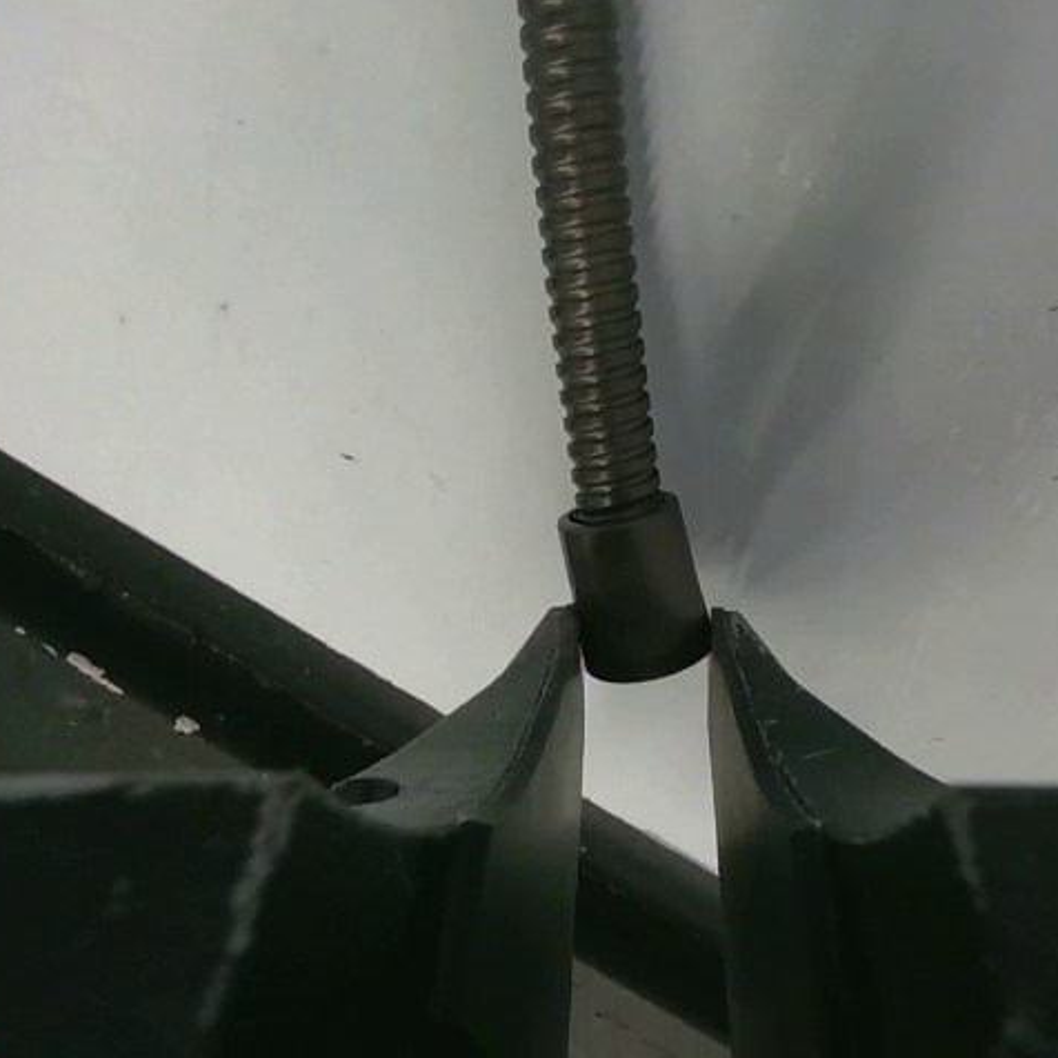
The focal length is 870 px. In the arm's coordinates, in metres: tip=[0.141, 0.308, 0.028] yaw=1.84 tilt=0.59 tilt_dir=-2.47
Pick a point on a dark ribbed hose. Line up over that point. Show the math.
Dark ribbed hose: pixel (570, 25)
Going straight down, the gripper lands at: (650, 629)
Gap right in the image ≈ -0.008 m
Gap up in the image ≈ 0.091 m
Image right, in the arm's axes = (cos(yaw), sin(yaw)) = (cos(1.84), sin(1.84)) = (-0.266, 0.964)
Image up, in the arm's axes = (-sin(yaw), cos(yaw)) = (-0.964, -0.266)
Move = gap right · image right + gap up · image up = -0.008 · (-0.266, 0.964) + 0.091 · (-0.964, -0.266) = (-0.086, -0.032) m
Goal = tip + move = (0.141, 0.308) + (-0.086, -0.032) = (0.055, 0.276) m
Distance to move = √((-0.086)² + (-0.032)²) = 0.092 m
Already lined up (within 0.02 m)? 0.092 ≥ 0.02, so no
